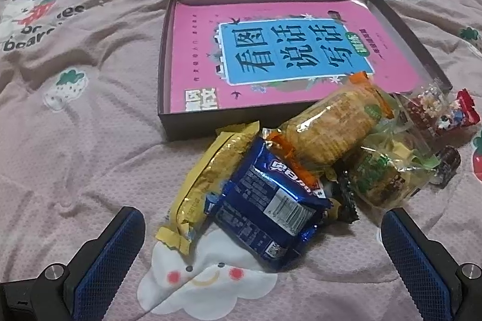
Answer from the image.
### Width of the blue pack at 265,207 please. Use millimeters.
69 millimeters.

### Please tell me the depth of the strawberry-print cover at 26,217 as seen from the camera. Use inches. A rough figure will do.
7 inches.

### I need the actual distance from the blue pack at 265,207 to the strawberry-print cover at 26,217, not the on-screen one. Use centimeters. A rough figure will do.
21 centimeters.

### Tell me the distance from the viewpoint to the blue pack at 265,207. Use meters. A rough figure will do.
0.18 meters.

